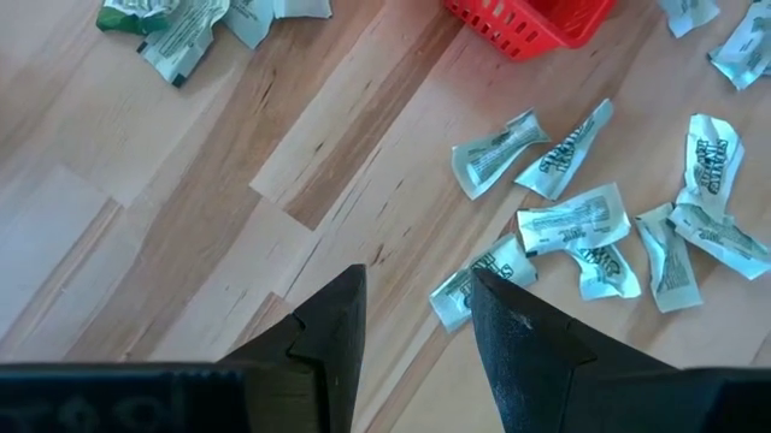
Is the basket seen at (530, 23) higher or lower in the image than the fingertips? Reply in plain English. In the image, the basket seen at (530, 23) appears higher than the fingertips.
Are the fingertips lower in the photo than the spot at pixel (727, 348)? No.
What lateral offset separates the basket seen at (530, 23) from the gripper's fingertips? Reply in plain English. Lining my fingers up with the basket seen at (530, 23) takes a sideways move of 55 mm to the right.
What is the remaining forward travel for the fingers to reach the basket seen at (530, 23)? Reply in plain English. In the pointing direction, the distance still to close between the jaws and the basket seen at (530, 23) is 102 mm.
